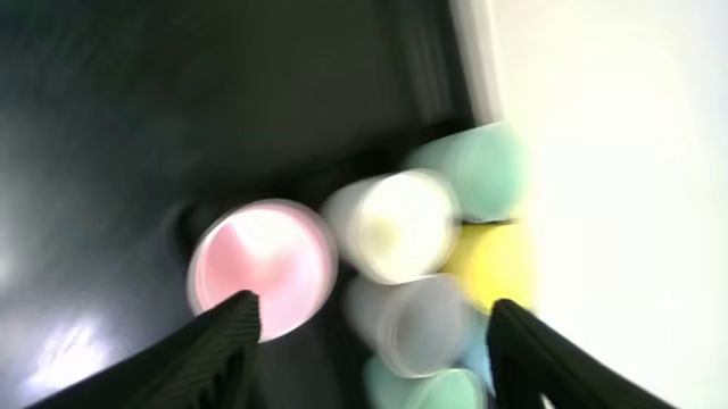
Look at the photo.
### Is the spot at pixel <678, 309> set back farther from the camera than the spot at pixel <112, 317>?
yes

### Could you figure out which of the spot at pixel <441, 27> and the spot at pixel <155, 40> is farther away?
the spot at pixel <441, 27>

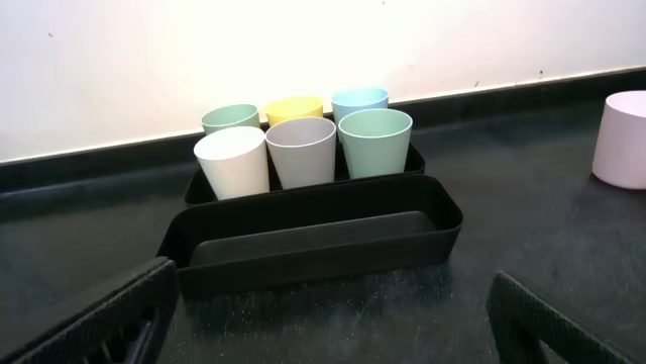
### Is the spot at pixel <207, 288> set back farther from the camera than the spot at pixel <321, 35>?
no

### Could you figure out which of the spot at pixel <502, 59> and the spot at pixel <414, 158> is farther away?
the spot at pixel <502, 59>

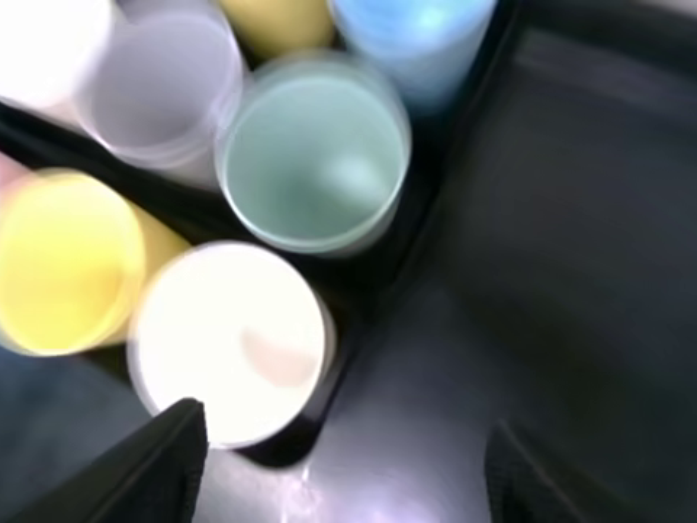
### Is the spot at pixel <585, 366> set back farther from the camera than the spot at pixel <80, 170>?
no

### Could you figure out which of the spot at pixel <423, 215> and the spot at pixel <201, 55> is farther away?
the spot at pixel <423, 215>

